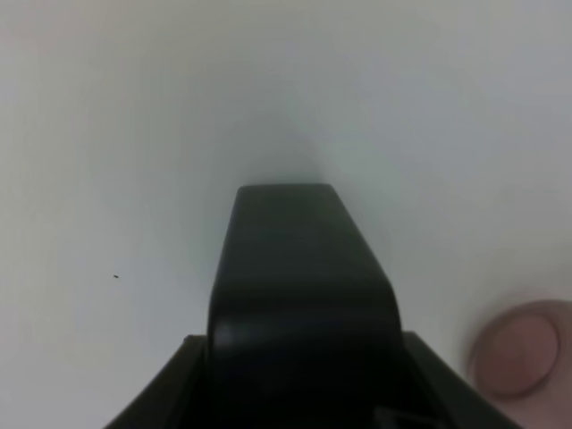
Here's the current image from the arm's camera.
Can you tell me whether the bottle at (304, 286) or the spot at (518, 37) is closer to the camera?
The bottle at (304, 286).

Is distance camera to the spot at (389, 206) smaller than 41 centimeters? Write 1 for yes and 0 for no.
1

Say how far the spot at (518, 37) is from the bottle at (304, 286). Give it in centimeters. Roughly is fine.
15 centimeters.

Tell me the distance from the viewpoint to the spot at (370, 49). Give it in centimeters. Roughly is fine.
18 centimeters.

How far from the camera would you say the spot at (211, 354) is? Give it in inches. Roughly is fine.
3 inches.

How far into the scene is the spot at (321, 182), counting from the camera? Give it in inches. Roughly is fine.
7 inches.

